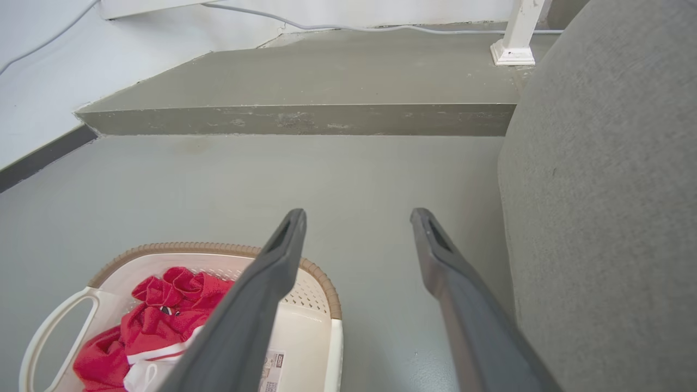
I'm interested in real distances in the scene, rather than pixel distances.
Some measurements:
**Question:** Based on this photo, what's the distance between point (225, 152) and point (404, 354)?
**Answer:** approximately 51.2 centimeters

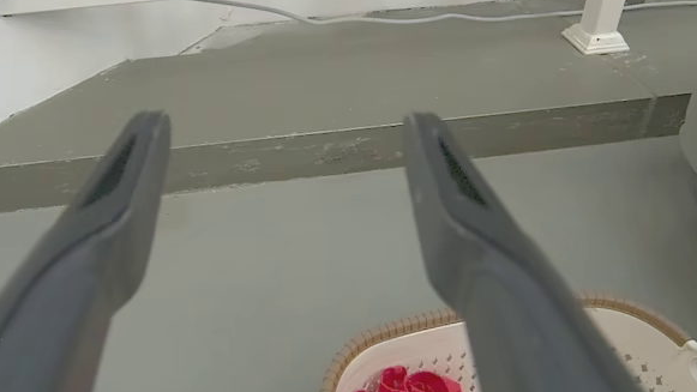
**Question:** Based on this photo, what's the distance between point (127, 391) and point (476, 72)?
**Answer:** approximately 62.1 centimeters

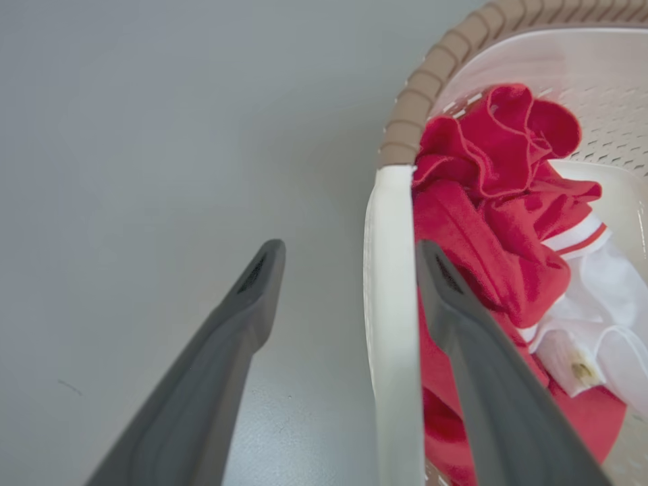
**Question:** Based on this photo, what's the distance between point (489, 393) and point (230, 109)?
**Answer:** approximately 23.5 centimeters

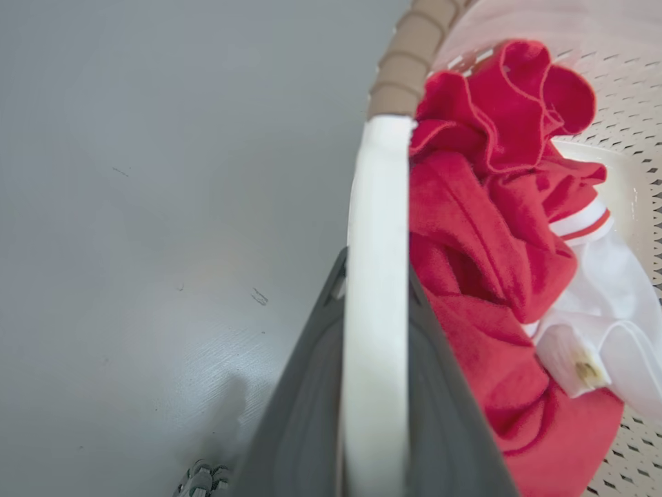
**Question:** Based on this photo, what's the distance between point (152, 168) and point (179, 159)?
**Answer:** approximately 2.1 centimeters

